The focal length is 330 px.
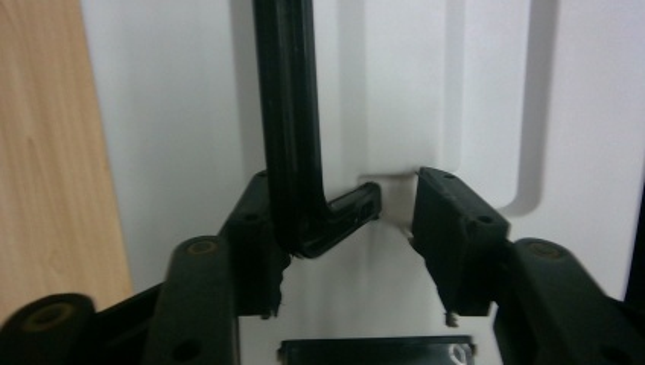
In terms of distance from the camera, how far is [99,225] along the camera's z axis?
0.266 meters

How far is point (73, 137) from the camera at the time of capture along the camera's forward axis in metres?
0.250

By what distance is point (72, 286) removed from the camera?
0.914 ft

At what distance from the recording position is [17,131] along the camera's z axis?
0.252 metres

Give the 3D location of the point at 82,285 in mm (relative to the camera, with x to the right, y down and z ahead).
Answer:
(-203, 88, 278)

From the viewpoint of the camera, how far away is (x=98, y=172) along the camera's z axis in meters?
0.255

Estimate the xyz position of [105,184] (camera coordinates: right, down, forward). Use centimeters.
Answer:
(-17.0, 0.2, 25.8)

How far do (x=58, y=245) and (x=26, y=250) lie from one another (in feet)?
0.090

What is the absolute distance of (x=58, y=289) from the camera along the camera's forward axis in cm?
27.9

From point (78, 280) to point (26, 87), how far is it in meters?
0.159

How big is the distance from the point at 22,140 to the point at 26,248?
0.089 metres

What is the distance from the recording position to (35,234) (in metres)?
0.267

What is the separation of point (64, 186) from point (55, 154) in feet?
0.084

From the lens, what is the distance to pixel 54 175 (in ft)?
0.843

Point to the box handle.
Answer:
(294,137)
